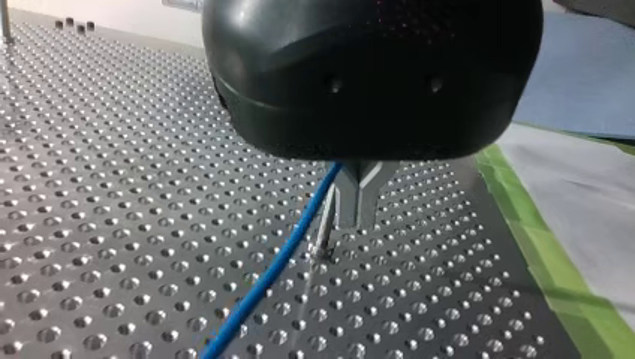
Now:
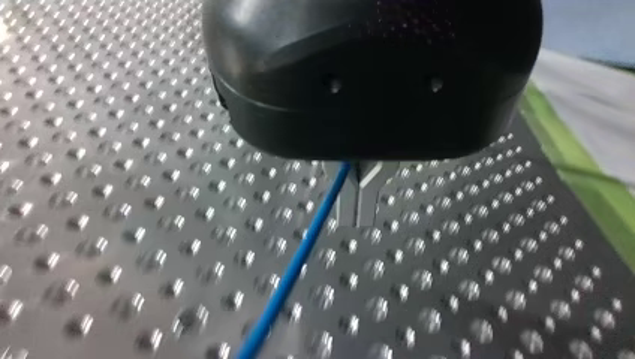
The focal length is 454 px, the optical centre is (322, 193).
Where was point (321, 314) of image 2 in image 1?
out of view
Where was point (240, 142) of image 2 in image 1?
[226, 310]
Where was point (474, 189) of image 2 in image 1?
[462, 338]
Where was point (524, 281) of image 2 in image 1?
out of view
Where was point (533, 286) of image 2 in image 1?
out of view
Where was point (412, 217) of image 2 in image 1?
out of view
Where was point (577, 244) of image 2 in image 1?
out of view
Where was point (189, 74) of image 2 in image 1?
[177, 220]
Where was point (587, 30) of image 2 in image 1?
[570, 100]
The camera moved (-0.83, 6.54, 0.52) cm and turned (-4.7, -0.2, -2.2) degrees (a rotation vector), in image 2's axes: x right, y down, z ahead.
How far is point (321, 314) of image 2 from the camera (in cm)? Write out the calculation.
Match in image 1: out of view, so can't triangulate
Depth ≈ 15.5 cm
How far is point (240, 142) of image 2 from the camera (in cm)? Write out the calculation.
Match in image 1: (226, 310)
Lens distortion: small
Without the rotation = (226, 310) rotated by (4.7, 0.2, 2.2) degrees = (226, 267)
Parallax in y = 267 - 142 = 125 px
Pixels from centre = 267 - 193 = 74 px
Depth = (focal length · move down - pixels from centre · move ahead) / parallax = (454 · 6.54 - 74 · 0.52) / 125 = (2969.16 - 38.48) / 125 = 2930.68 / 125 = 23.4 cm
